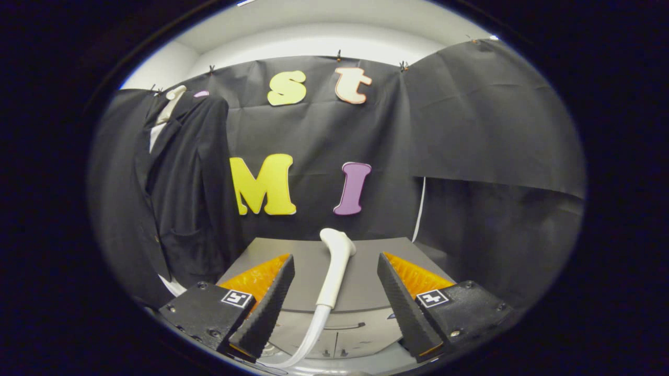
Check whether the distance from the camera to pixel (338, 138) is below 400 millimetres.
A) No
B) Yes
Answer: A) No
Check whether the distance from the camera to pixel (272, 108) is below 370 millimetres.
A) Yes
B) No
Answer: B) No
Check whether the distance from the camera to the grey box-like stand at (360, 271) is below 200 millimetres.
A) Yes
B) No
Answer: B) No
Check whether the distance from the camera to pixel (236, 242) is below 290 millimetres.
A) Yes
B) No
Answer: B) No
Check whether the distance from the camera to pixel (382, 107) is below 540 millimetres.
A) No
B) Yes
Answer: A) No
Check whether the distance from the camera to pixel (241, 218) is below 360 millimetres.
A) No
B) Yes
Answer: A) No
